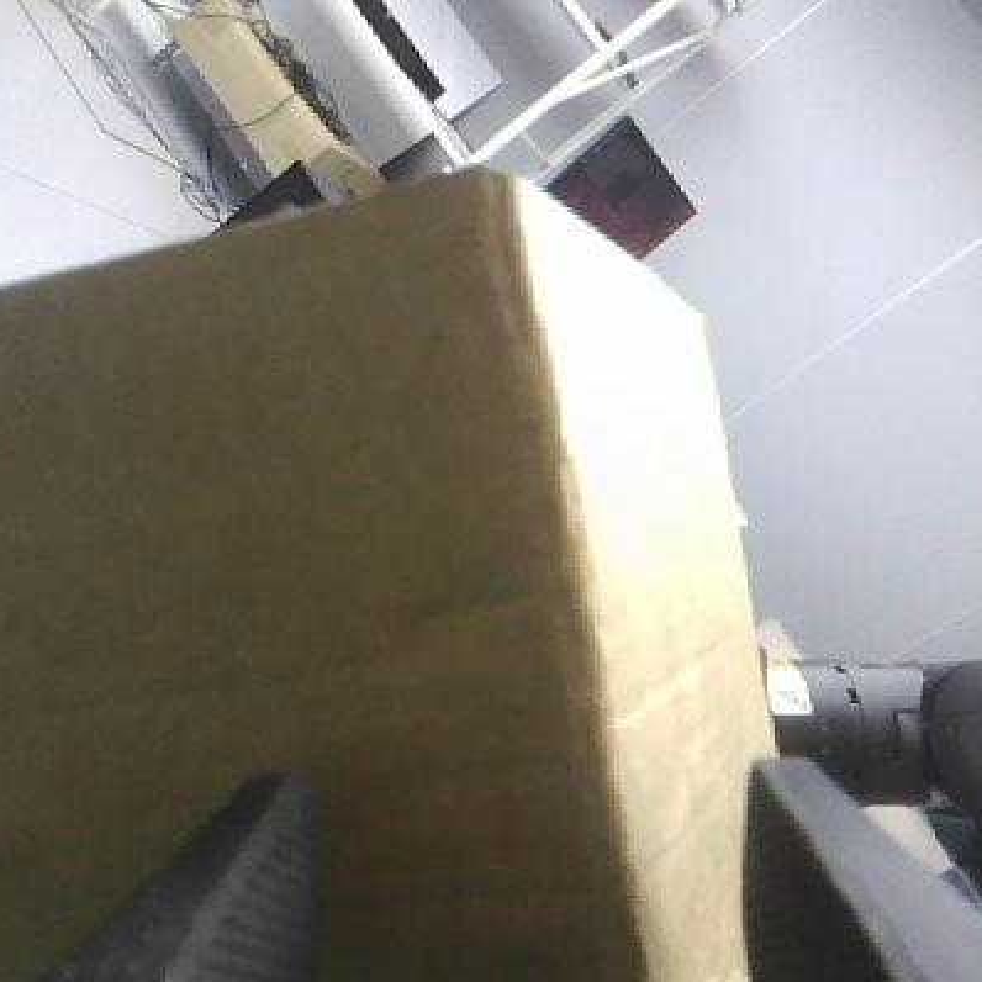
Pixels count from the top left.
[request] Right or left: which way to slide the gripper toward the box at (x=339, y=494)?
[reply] left
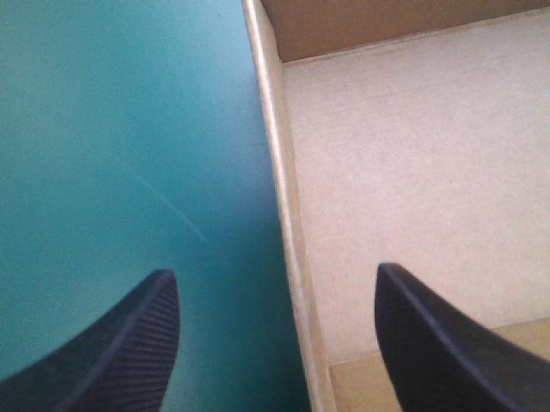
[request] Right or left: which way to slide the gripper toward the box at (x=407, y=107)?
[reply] right
